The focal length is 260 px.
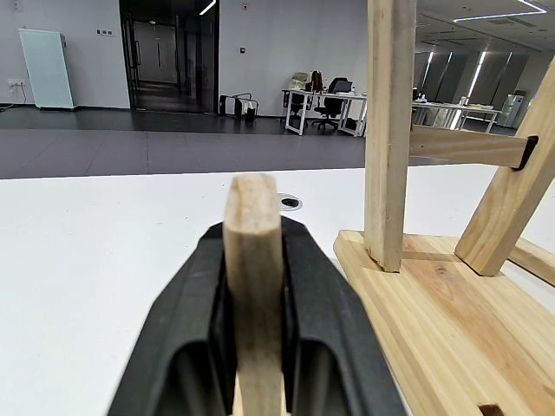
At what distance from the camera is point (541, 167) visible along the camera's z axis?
0.648 ft

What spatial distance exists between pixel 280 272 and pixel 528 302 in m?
0.25

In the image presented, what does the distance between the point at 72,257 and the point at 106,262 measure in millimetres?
29

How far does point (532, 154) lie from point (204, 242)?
26.3 centimetres

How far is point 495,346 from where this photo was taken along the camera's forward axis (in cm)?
16.5

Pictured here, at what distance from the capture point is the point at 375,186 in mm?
204

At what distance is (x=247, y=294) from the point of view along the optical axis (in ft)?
0.21

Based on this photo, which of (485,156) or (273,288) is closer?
(273,288)

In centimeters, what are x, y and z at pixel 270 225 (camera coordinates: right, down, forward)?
(-0.1, 0.1, 6.1)

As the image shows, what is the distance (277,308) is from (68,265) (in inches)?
8.83

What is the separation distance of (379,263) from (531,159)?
0.14 meters

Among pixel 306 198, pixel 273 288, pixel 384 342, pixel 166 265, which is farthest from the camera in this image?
pixel 306 198

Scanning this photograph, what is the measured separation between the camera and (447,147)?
0.20 metres

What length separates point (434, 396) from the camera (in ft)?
0.44

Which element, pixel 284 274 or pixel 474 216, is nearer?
pixel 284 274

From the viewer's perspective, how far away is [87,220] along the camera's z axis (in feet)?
0.89

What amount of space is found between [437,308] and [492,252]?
8.8 centimetres

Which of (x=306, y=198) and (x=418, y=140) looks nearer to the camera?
(x=418, y=140)

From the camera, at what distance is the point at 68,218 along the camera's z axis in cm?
26.9

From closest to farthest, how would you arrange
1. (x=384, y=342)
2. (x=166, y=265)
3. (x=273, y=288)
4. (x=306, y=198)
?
(x=273, y=288) < (x=384, y=342) < (x=166, y=265) < (x=306, y=198)

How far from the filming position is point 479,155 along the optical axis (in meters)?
0.21

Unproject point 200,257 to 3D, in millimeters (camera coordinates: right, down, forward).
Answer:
(-20, 10, 68)

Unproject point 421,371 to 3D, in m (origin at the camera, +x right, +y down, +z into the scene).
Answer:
(0.080, 0.083, 0.144)
